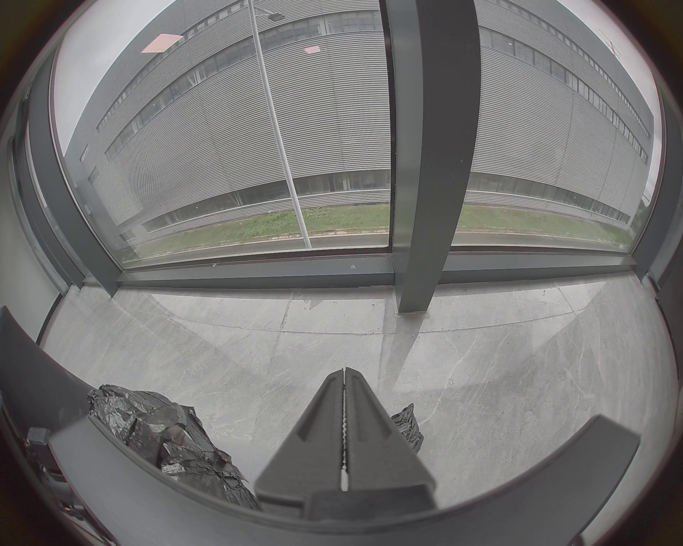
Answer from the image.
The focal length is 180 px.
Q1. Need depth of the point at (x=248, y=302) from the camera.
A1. 460 mm

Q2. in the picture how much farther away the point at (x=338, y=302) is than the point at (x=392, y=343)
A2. 84 mm

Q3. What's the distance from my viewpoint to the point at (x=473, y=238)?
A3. 420 mm

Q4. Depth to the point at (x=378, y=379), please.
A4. 297 mm

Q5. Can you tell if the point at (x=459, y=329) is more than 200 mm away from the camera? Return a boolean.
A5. true

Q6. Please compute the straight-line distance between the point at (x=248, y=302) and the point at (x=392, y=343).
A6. 374 mm

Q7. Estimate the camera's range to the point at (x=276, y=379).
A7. 316 mm

